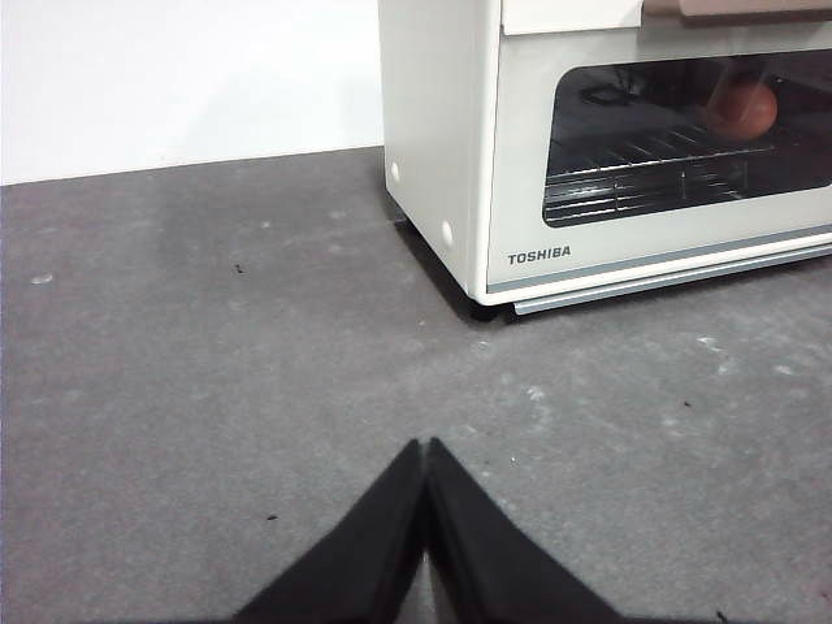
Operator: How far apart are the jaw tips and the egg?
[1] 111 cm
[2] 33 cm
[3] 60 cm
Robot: 2
